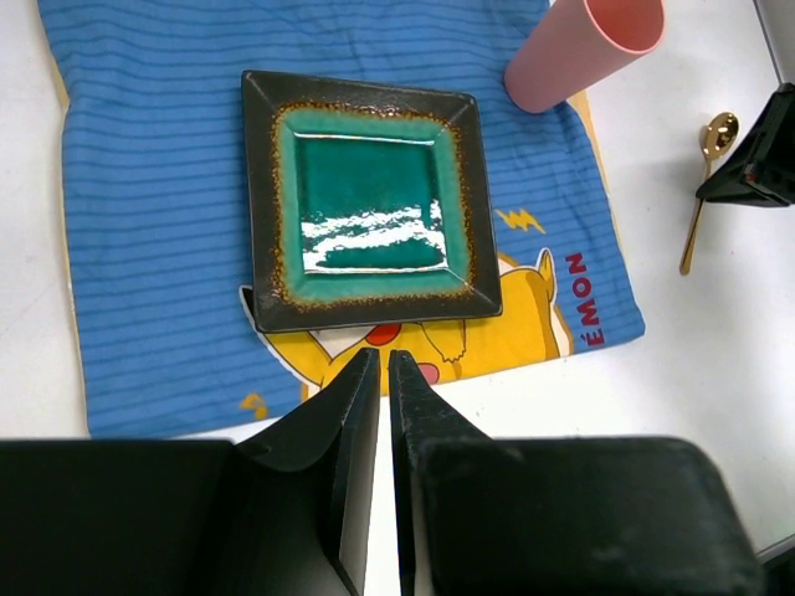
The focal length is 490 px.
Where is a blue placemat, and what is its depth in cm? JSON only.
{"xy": [155, 199], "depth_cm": 35.7}
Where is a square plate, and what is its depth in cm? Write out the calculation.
Position in the image: (368, 186)
Opposite edges: (366, 83), (378, 323)
Size in the image = √((378 − 366)² + (323 − 83)²) = 240 px
True size ≈ 20.4 cm
Depth = focal length × true size ÷ size in the image = 490 × 20.4 ÷ 240 = 41.6 cm
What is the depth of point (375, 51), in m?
0.42
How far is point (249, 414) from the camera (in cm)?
35.3
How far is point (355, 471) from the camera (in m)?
0.10
